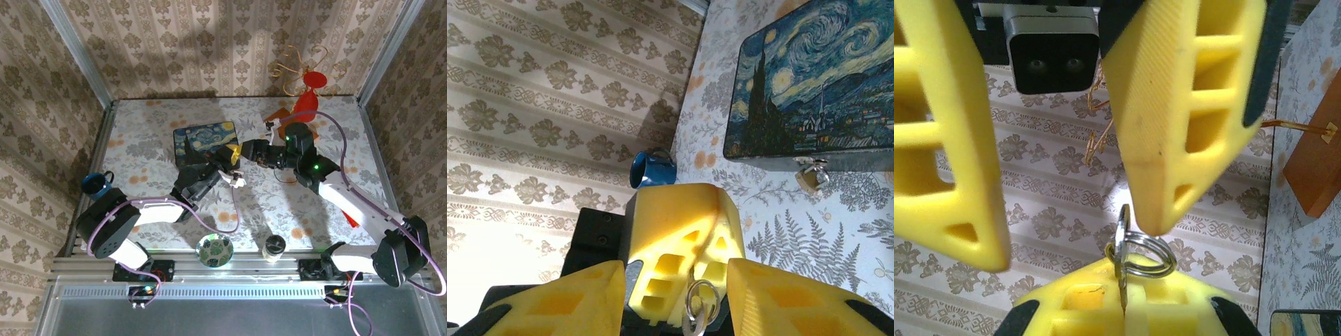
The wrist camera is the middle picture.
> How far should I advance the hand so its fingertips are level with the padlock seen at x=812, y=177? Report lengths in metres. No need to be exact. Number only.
0.21
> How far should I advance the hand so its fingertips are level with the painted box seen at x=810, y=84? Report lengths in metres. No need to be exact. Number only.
0.21
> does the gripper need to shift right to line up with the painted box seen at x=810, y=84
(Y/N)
Y.
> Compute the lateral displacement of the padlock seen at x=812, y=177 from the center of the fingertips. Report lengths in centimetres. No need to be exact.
right: 16
